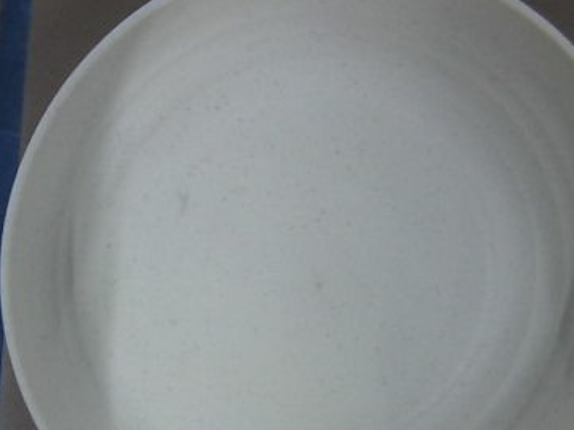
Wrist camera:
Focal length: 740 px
lens-to-pixel (x=151, y=135) distance: 23.7 cm
pixel (x=360, y=229) z-depth: 24.7 cm
distance pixel (x=296, y=304) to pixel (x=179, y=87): 8.0 cm
depth of pixel (x=179, y=87): 23.6 cm
pixel (x=296, y=304) distance from lens: 24.7 cm
